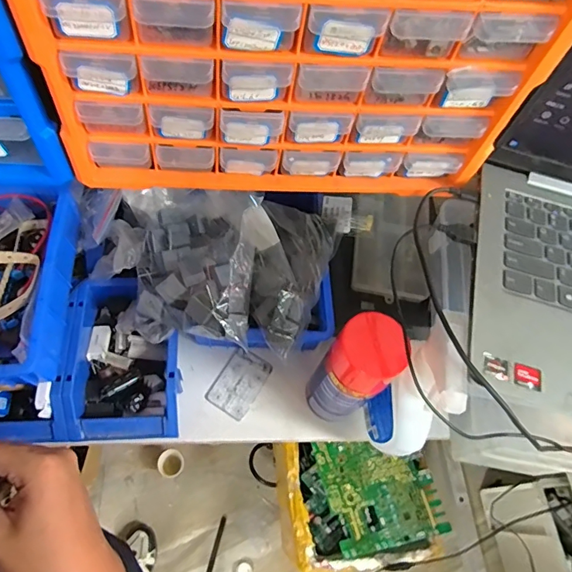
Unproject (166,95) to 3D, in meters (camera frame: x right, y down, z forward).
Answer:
(-0.096, -0.152, 0.336)

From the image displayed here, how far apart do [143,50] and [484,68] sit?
0.821 ft

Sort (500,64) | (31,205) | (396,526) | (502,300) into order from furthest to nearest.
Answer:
1. (396,526)
2. (31,205)
3. (502,300)
4. (500,64)

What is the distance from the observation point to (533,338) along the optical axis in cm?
36.7

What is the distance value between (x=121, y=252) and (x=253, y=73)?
262 millimetres

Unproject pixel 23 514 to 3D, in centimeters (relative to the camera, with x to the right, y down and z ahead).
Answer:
(-18.1, 15.6, 30.2)

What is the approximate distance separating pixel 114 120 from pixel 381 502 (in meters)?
1.023

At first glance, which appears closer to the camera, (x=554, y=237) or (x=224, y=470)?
(x=554, y=237)

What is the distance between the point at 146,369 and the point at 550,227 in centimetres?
44.9

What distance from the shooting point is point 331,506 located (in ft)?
3.563

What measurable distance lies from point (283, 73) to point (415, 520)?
104.3 centimetres

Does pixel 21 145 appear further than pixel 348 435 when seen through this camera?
No

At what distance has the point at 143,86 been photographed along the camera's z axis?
327 millimetres

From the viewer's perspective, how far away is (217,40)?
0.298 meters

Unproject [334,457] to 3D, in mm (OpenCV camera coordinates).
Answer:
(109, 402, 1112)

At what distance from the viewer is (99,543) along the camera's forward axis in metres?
0.332

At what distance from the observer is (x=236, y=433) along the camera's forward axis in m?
0.551

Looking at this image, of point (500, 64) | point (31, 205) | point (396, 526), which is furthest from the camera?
point (396, 526)

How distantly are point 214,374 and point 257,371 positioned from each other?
0.055 m

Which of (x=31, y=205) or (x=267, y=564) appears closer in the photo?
(x=31, y=205)

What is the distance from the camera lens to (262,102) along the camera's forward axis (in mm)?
346

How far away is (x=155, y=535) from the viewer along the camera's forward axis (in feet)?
4.322

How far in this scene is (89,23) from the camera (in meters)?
0.273
